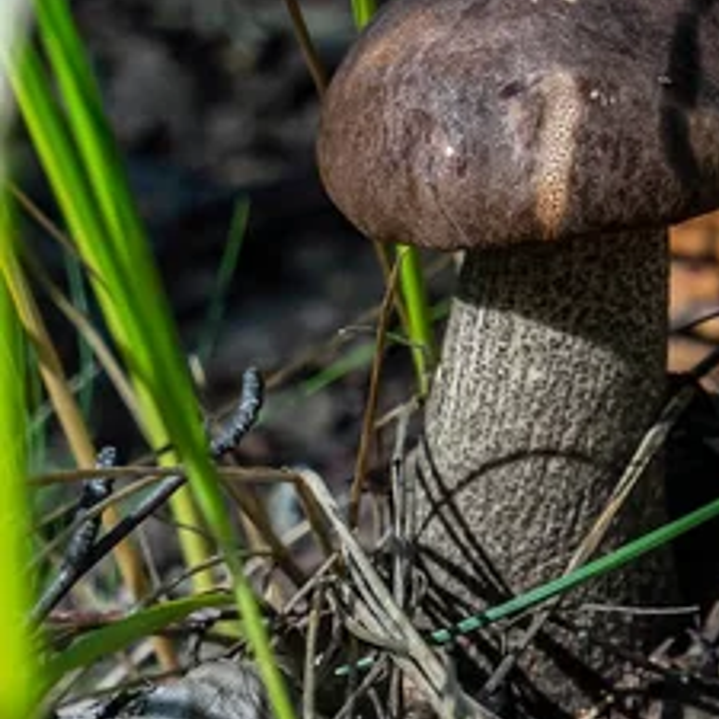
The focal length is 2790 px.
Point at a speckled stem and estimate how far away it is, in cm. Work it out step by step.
Pixel: (548, 426)
Endpoints: (522, 589), (576, 241)
Size in the image = √((576 − 522)² + (589 − 241)²) = 352 px
Physical size ≈ 5.5 cm
Depth = focal length × physical size / size in the image = 2790 × 5.5 / 352 = 43.6 cm
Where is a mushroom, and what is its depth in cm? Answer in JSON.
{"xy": [557, 215], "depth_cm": 38.0}
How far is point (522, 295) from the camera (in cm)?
42.2
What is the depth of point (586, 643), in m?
0.435
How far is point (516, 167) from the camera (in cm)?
37.7
